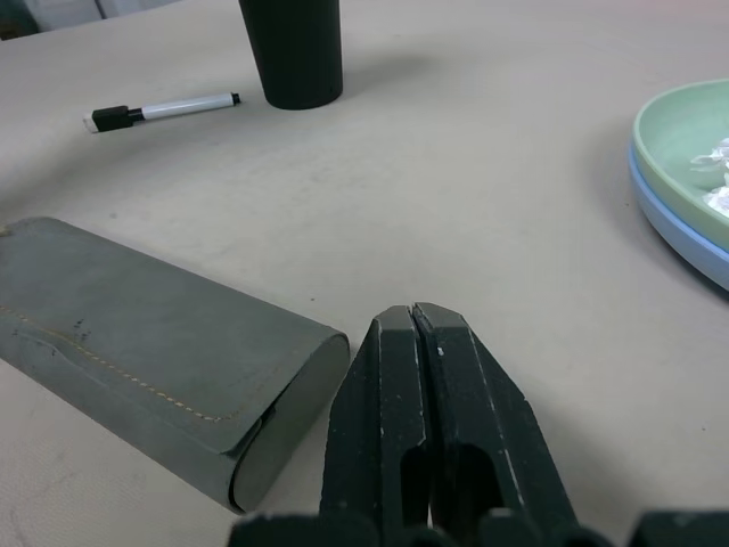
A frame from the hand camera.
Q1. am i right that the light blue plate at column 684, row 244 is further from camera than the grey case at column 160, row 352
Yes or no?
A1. Yes.

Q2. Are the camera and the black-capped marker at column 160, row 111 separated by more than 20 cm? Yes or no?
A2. Yes.

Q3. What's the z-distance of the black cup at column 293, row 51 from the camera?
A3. 26.7 cm.

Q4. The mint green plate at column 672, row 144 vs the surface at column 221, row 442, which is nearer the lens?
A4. The surface at column 221, row 442.

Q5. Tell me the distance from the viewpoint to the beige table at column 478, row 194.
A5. 20.7 cm.

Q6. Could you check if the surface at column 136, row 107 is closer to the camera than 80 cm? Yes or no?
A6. Yes.

